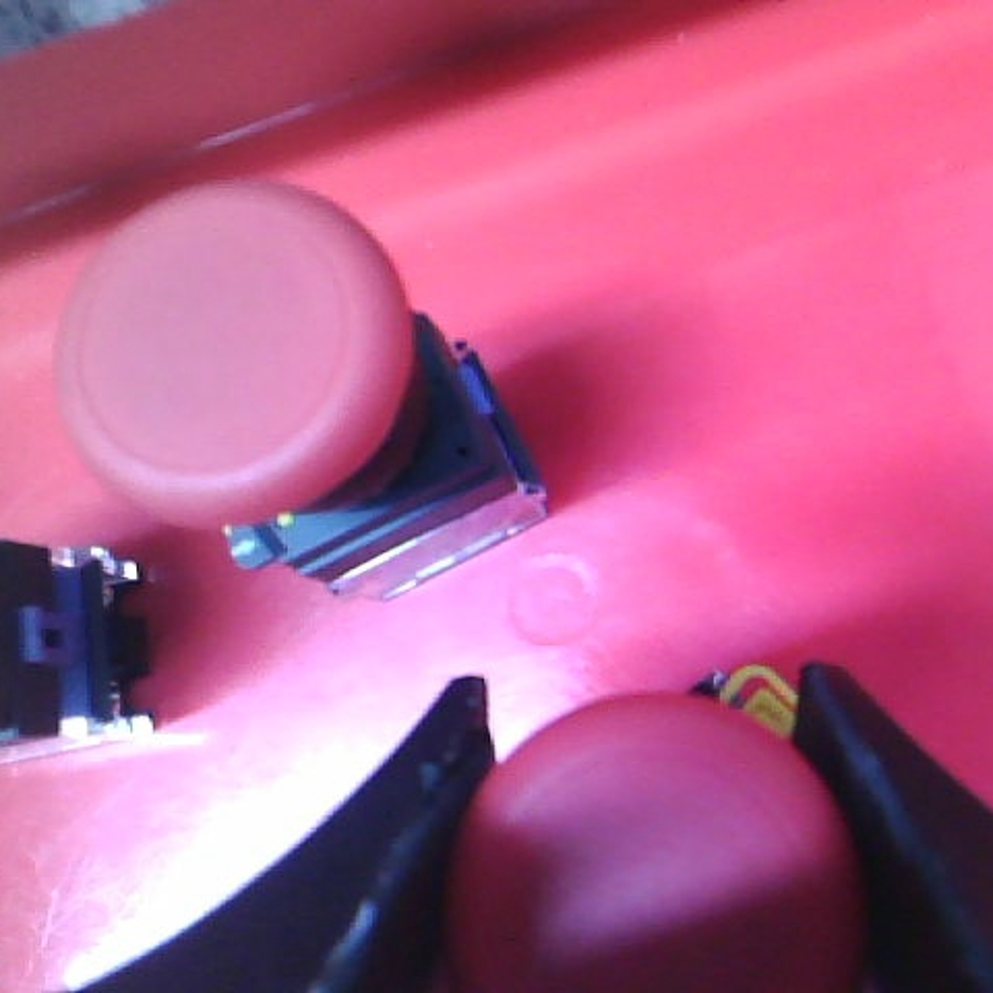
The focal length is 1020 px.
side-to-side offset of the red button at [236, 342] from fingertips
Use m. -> 0.045 to the left
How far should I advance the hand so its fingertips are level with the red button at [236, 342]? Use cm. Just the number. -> 0.7
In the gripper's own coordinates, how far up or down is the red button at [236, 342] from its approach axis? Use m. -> 0.046 up
